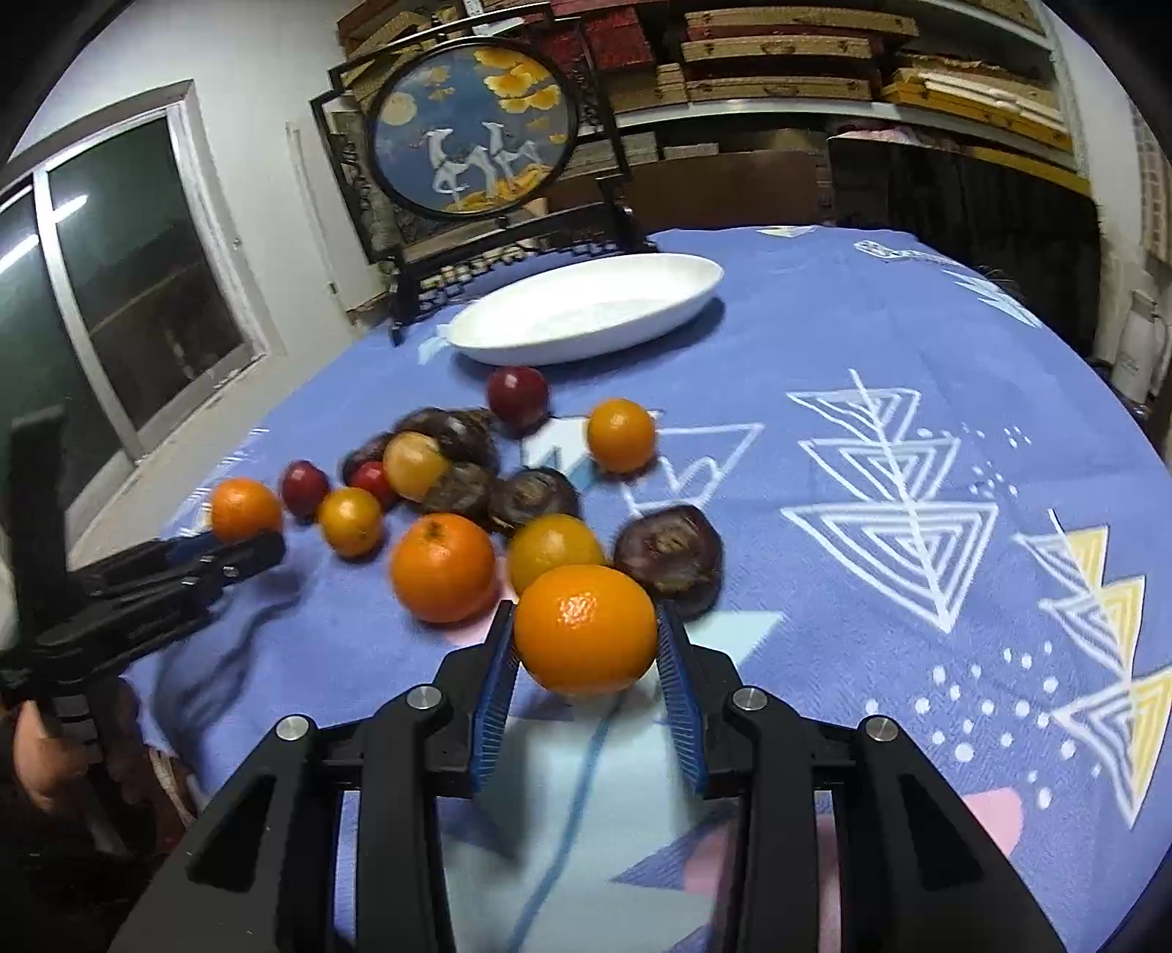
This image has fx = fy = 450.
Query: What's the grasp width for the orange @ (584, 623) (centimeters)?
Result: around 3.5 cm
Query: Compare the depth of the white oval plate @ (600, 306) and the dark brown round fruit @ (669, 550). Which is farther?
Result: the white oval plate
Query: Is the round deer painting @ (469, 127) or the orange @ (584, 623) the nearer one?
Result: the orange
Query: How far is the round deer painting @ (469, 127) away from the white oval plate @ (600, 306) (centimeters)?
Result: around 36.9 cm
